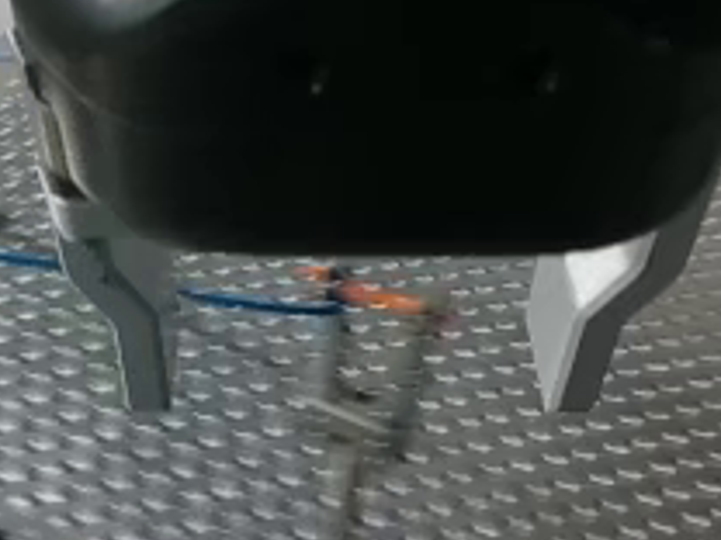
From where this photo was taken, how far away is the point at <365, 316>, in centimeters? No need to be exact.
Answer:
roughly 51 cm
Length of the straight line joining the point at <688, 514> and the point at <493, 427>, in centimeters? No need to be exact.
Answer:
roughly 9 cm
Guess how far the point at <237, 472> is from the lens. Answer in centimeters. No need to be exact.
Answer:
roughly 43 cm
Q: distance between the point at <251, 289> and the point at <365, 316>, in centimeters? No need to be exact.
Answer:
roughly 6 cm
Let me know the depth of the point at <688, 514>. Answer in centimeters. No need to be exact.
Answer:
roughly 44 cm
